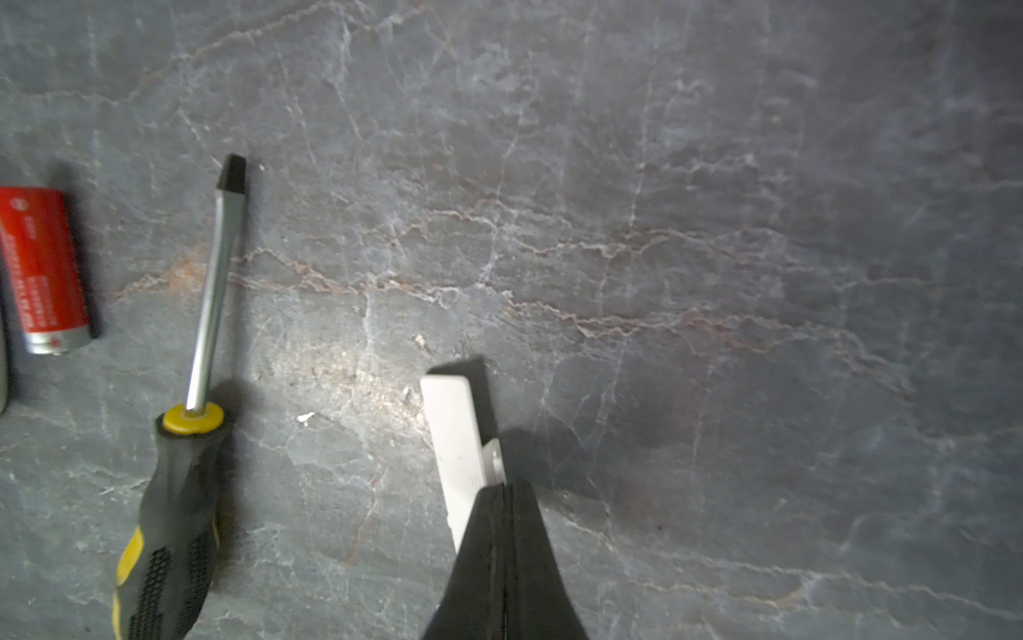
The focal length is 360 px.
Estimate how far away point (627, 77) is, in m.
0.080
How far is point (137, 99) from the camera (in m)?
0.103
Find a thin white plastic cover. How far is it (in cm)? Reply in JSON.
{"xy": [470, 465], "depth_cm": 10.0}
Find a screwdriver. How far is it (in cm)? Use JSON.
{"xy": [165, 567], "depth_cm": 11.0}
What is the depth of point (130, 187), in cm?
11.0
